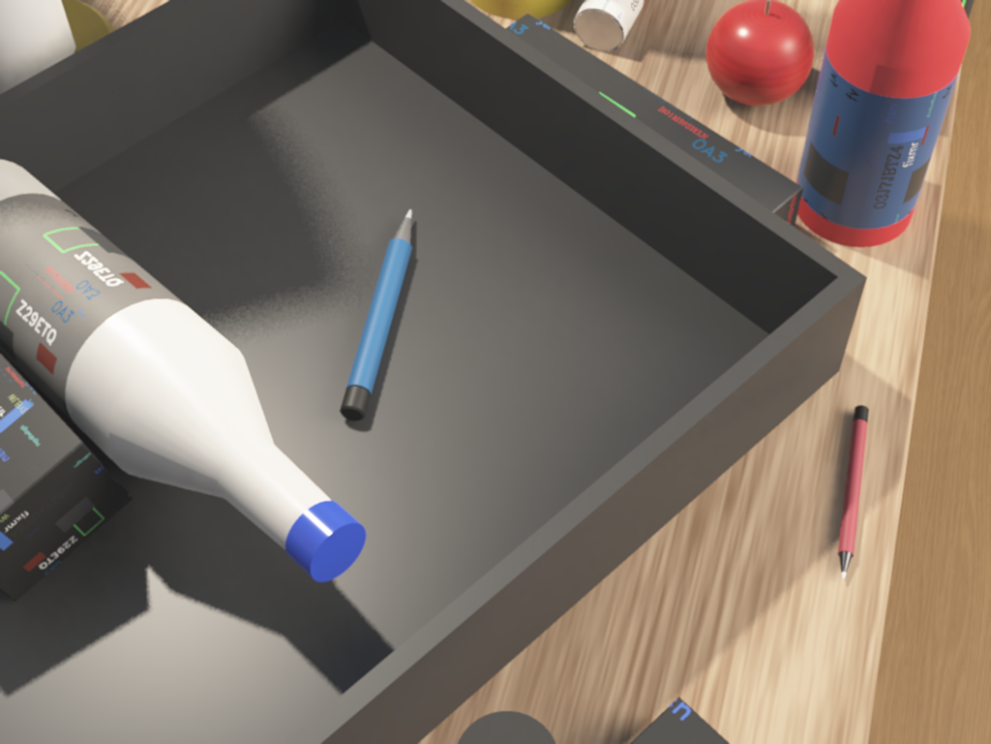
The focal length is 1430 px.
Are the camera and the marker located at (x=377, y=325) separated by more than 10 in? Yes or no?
yes
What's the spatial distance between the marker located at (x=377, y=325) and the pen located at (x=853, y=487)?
About 9.9 in.
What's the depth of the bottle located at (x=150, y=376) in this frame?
24.7 in, roughly.
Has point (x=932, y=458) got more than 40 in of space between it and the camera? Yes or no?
yes
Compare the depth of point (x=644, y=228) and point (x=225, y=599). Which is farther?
It's point (x=644, y=228).
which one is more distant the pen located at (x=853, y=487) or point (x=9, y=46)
That's point (x=9, y=46).
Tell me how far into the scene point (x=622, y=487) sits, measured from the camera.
Close to 24.2 in.
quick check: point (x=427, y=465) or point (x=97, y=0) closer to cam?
Point (x=427, y=465) is nearer the lens.
